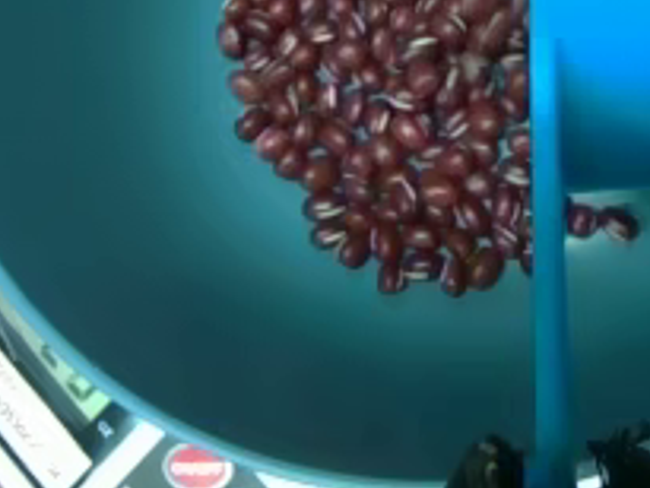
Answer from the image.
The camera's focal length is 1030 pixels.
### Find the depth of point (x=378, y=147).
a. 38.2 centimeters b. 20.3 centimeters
b. 20.3 centimeters

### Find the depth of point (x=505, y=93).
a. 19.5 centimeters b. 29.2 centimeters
a. 19.5 centimeters

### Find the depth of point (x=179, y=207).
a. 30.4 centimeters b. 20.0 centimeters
b. 20.0 centimeters

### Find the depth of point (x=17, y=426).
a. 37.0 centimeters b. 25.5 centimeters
b. 25.5 centimeters

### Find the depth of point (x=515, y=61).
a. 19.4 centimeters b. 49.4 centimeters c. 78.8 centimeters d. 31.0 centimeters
a. 19.4 centimeters

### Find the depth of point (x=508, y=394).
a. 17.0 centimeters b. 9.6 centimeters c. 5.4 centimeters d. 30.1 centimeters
a. 17.0 centimeters

